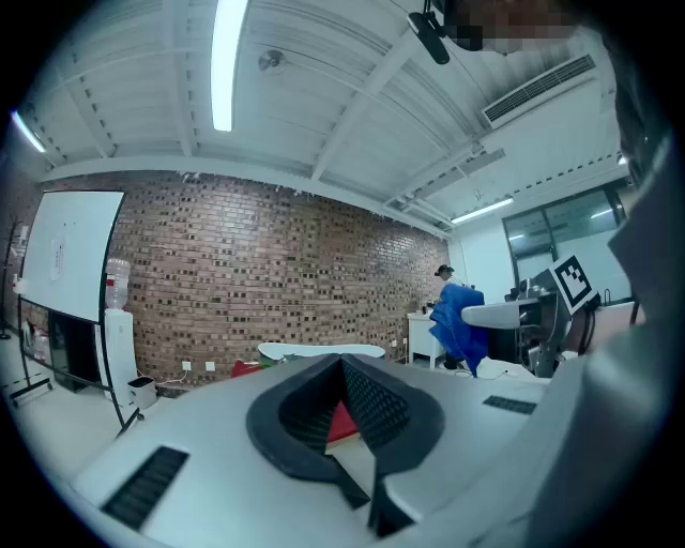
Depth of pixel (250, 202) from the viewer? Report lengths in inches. 71.7 inches.
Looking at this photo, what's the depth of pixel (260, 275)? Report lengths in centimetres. 173.9 centimetres.
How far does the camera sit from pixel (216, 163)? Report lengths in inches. 64.6 inches.
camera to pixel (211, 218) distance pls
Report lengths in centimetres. 155.0 centimetres.
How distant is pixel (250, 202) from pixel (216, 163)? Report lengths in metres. 0.851 metres.
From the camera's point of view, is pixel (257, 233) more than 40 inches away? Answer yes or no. Yes.
